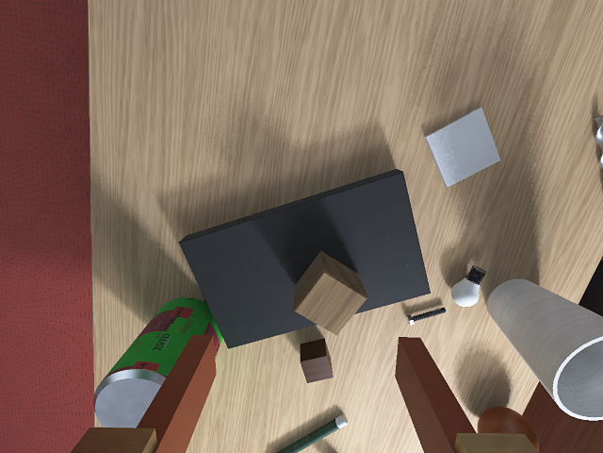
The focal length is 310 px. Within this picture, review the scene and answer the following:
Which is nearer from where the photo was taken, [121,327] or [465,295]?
[465,295]

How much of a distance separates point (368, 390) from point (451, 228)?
0.208 metres

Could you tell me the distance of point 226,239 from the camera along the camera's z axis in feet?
0.930

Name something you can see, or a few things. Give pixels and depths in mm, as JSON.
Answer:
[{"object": "cup", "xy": [554, 343], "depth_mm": 233}, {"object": "cube", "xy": [329, 293], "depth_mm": 250}, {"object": "tile", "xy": [463, 147], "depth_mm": 274}, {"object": "bolt", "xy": [425, 315], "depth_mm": 322}, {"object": "box", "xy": [287, 242], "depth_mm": 284}, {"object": "can", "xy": [151, 361], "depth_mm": 232}]

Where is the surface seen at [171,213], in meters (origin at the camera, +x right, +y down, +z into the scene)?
(-0.126, -0.012, 0.299)

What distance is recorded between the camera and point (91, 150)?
28.2 centimetres

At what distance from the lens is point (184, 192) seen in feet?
0.961

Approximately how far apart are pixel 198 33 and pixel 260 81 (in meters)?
0.061

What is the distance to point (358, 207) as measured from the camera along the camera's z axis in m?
0.274

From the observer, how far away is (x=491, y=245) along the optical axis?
0.307m

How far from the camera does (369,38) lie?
0.254 meters

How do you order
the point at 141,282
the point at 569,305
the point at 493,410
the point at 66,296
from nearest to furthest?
the point at 569,305 < the point at 141,282 < the point at 493,410 < the point at 66,296

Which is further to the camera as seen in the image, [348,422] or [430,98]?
[348,422]

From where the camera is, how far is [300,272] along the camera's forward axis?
0.293 meters

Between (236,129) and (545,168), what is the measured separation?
28.4 cm

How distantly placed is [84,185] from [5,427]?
1.128 m

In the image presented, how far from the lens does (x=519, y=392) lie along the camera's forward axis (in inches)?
14.14

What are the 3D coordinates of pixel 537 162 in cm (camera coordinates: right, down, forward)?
(21.6, -5.8, 28.3)
